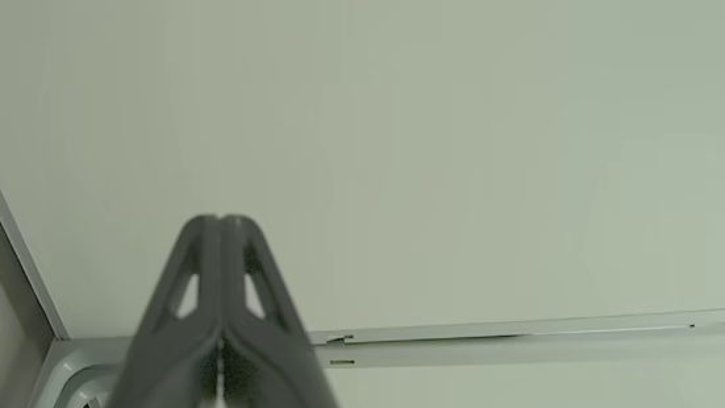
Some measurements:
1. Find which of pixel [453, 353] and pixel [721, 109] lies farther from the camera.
pixel [453, 353]
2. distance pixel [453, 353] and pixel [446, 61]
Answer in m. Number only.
0.439
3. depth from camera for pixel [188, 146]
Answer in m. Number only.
0.763
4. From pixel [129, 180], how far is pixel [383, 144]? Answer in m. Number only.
0.316
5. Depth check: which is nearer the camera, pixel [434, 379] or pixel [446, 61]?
pixel [446, 61]
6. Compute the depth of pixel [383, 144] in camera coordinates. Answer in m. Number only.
0.790
